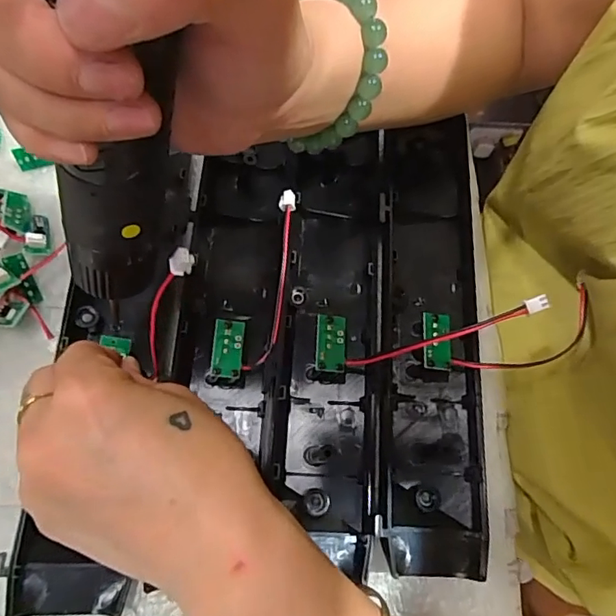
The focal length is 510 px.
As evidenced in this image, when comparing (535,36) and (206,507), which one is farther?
(535,36)

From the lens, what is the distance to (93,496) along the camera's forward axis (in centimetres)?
16.8

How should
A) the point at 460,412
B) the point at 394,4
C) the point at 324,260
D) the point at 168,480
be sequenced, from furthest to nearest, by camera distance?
the point at 324,260 → the point at 460,412 → the point at 394,4 → the point at 168,480

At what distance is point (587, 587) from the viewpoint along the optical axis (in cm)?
27.5

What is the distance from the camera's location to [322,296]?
0.289 m

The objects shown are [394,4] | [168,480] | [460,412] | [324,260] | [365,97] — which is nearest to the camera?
[168,480]

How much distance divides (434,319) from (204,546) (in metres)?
0.159

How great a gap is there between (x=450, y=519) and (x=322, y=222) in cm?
17.4

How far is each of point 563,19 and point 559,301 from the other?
14.3 cm

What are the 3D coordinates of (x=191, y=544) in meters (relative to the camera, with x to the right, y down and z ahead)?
(-0.039, 0.079, 0.169)

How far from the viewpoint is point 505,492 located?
264 millimetres

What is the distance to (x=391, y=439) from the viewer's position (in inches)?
10.47

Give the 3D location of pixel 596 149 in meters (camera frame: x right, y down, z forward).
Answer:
(0.110, -0.060, 0.193)

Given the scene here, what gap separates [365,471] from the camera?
25.4 centimetres

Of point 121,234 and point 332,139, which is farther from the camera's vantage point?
point 332,139

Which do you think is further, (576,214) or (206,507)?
(576,214)

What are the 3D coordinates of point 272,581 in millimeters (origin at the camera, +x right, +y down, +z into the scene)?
(-12, 91, 168)

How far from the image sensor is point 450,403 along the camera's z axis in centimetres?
27.1

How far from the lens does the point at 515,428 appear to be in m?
0.281

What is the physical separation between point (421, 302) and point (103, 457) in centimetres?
18.8

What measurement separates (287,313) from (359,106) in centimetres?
10.7

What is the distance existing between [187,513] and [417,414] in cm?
14.2

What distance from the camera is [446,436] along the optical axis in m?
0.266
